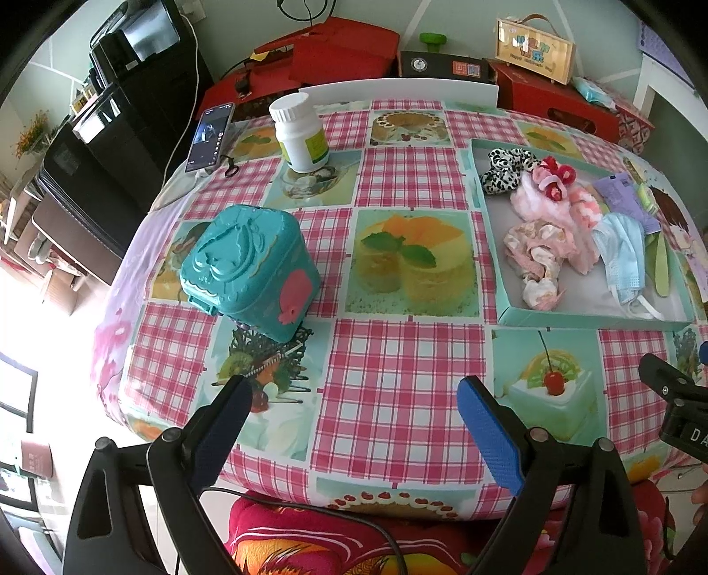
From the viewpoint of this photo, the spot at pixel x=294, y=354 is 218 millimetres away.
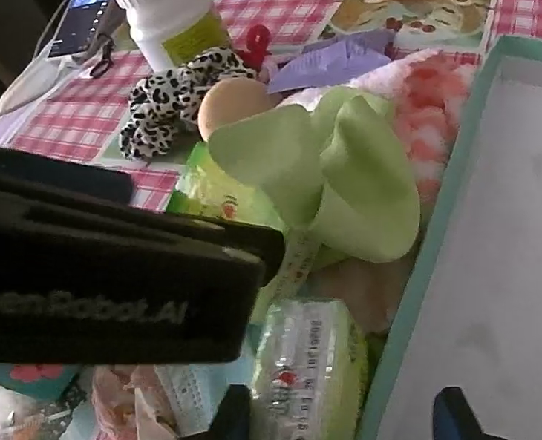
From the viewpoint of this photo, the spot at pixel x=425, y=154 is 183 millimetres away.
